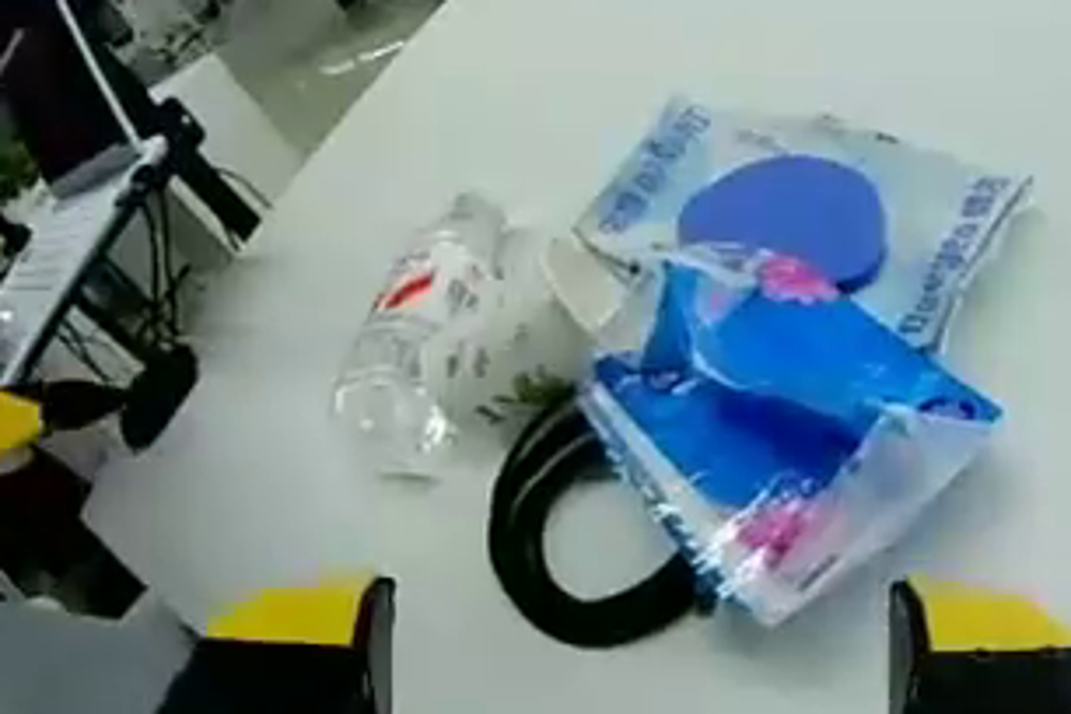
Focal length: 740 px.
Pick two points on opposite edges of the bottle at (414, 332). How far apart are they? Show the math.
Real size ≈ 15.4 cm
Endpoints: (376, 466), (453, 200)
Apparent size = sqrt((453 - 376)^2 + (466 - 200)^2) = 277 px
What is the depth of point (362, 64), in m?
3.698
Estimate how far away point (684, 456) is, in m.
0.250
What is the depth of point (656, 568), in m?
0.260
